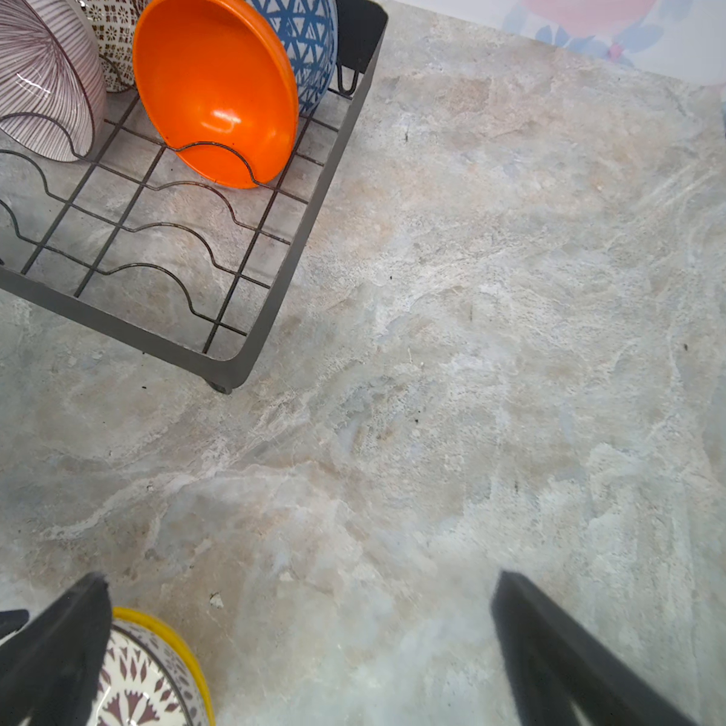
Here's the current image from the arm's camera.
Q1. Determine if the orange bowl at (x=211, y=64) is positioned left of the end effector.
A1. yes

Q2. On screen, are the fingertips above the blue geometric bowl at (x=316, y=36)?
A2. no

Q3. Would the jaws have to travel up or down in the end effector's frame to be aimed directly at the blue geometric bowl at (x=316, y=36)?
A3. up

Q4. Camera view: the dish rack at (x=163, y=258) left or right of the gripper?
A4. left

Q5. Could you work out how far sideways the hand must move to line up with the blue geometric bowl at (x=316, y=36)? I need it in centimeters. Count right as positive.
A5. 1.3

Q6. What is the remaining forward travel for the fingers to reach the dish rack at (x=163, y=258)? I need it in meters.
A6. 0.236

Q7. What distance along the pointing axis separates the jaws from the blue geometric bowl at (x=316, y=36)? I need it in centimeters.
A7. 26.3

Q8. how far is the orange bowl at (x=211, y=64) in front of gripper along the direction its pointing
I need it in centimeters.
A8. 25.6

